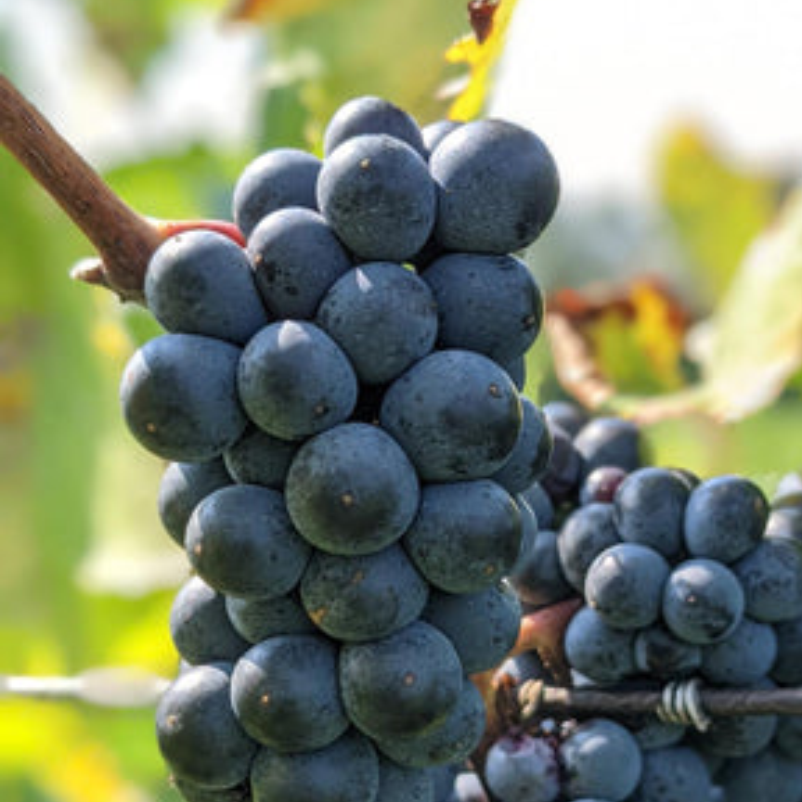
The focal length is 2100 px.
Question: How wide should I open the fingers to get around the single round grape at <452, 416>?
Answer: 0.016 metres

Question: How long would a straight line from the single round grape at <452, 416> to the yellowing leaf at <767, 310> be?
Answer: 0.190 metres

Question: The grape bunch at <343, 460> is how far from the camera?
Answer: 0.249 metres

